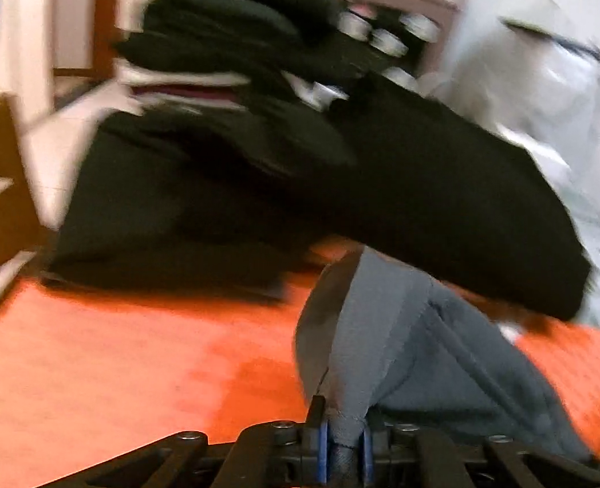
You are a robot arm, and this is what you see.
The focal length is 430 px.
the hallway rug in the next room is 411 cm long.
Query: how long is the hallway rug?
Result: the hallway rug is 411 cm long.
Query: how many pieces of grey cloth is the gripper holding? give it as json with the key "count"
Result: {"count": 1}
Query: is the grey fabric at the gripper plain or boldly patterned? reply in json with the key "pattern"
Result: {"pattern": "plain"}
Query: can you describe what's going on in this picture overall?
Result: a black gripper is pinching a piece of grey fabric above a bright orange surface. behind it are dark folded clothes in piles, with some clear plastic off to the right. the picture is a bit blurry, and there's a pale tiled floor in the back left.
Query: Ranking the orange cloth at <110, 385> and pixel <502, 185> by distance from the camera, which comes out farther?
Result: pixel <502, 185>
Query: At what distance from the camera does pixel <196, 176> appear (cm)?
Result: 37
